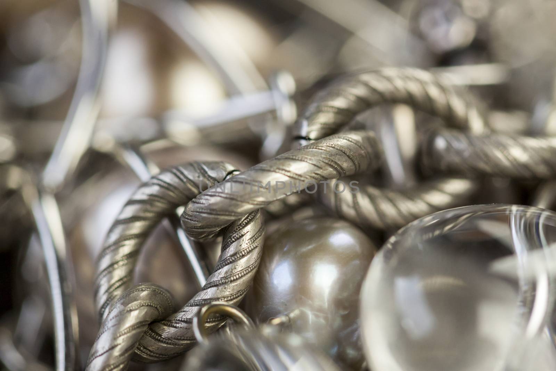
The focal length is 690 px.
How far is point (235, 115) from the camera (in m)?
0.068
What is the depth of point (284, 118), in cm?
6.4
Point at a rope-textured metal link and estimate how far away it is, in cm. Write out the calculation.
Position in the image: (281, 175)
Edge pixels: (181, 221), (376, 139)
Span in pixels = √((376 − 181)² + (221 − 139)²) = 212 px
Actual span ≈ 1.3 cm
Distance = focal length × actual span ÷ span in pixels = 690 × 1.3 ÷ 212 = 4.2 cm
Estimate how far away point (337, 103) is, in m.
0.051
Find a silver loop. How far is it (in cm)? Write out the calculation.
Position in the image: (138, 231)
Edge pixels: (141, 361), (208, 162)
Span in pixels = √((208 − 141)² + (361 − 162)²) = 210 px
Actual span ≈ 1.4 cm
Distance = focal length × actual span ÷ span in pixels = 690 × 1.4 ÷ 210 = 4.6 cm
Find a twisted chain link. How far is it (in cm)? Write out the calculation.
Position in the image: (372, 96)
Edge pixels: (378, 69), (407, 223)
Span in pixels = √((407 − 378)² + (223 − 69)²) = 157 px
Actual span ≈ 1.2 cm
Distance = focal length × actual span ÷ span in pixels = 690 × 1.2 ÷ 157 = 5.3 cm
